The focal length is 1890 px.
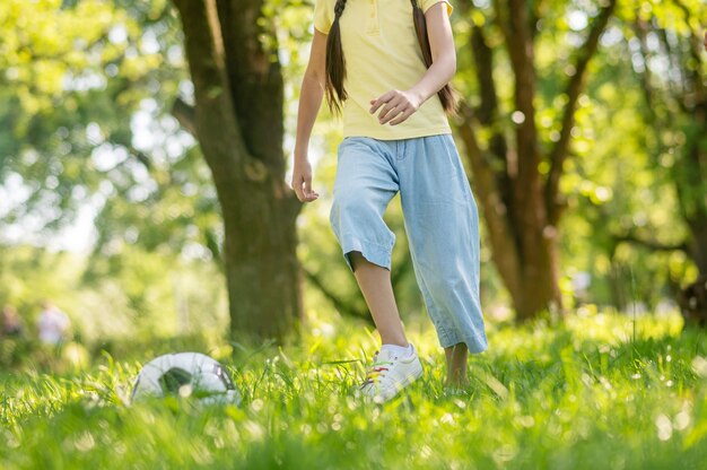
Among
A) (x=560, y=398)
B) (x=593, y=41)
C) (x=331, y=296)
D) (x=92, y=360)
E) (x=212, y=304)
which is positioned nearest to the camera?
(x=560, y=398)

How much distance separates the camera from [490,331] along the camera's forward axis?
14.7 metres

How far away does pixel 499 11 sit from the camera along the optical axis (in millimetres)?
17906

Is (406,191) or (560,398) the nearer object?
(560,398)

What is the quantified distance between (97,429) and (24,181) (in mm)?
29772

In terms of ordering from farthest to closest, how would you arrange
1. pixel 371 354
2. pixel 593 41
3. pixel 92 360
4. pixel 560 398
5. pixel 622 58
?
pixel 622 58, pixel 593 41, pixel 92 360, pixel 371 354, pixel 560 398

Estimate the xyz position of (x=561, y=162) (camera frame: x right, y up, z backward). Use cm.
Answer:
(208, 73, -1886)

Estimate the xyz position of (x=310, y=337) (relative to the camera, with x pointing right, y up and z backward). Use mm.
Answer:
(-280, -658, -12195)

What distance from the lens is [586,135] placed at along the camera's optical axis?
66.0ft

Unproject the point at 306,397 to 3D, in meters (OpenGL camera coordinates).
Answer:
(-0.13, -0.45, -5.24)

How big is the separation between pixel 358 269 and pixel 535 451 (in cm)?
245

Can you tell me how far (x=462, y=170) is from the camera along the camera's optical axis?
6820mm

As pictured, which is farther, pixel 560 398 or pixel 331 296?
pixel 331 296

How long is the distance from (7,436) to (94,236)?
31.1 m

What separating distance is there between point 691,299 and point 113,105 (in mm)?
20617

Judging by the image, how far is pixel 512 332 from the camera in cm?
1438

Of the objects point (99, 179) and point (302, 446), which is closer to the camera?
point (302, 446)

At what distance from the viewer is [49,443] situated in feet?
14.7

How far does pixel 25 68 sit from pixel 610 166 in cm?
2232

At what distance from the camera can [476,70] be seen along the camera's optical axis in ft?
70.4

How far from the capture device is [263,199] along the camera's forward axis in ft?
43.7

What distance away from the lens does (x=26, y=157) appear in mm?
33906

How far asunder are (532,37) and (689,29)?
5.62 feet
